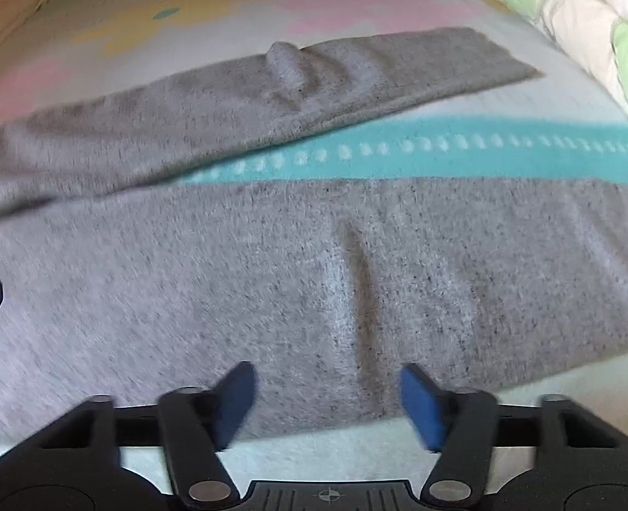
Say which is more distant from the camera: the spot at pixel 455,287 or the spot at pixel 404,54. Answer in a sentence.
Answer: The farther one is the spot at pixel 404,54.
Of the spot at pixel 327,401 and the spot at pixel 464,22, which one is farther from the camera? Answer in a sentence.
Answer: The spot at pixel 464,22 is deeper.
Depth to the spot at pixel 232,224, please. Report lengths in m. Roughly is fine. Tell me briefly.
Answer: 0.28 m, roughly.
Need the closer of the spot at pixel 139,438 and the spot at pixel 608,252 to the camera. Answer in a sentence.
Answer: The spot at pixel 139,438 is the nearer one.
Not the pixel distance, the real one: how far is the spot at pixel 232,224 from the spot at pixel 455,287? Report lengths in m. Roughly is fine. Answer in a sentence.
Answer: That's roughly 0.16 m.
